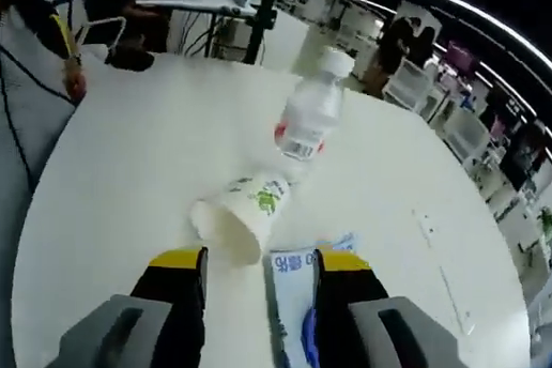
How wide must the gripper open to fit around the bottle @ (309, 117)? 5.2 cm.
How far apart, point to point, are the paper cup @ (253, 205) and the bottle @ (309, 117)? 10.0 cm.
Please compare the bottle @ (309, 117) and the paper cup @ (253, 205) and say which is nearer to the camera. The paper cup.
